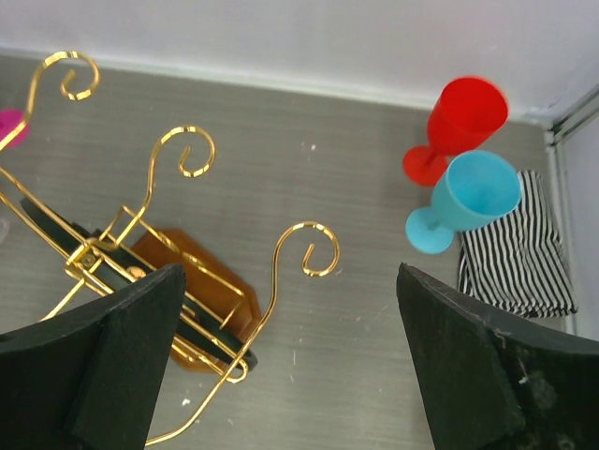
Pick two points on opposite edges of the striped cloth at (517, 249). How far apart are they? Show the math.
True size ~ 16.2 cm
Opposite edges: (459, 263), (560, 239)
Size in pixels = sqrt((560 - 459)**2 + (263 - 239)**2) = 104 px
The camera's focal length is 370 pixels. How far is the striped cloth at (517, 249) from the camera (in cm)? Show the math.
Depth = focal length * true size / size in pixels = 370 * 16.2 / 104 = 57.6 cm
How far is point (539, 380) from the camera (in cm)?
6.3
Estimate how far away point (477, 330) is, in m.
0.084
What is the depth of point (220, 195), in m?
0.576
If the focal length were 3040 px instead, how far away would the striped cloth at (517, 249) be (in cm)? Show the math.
Depth = focal length * true size / size in pixels = 3040 * 16.2 / 104 = 473.5 cm
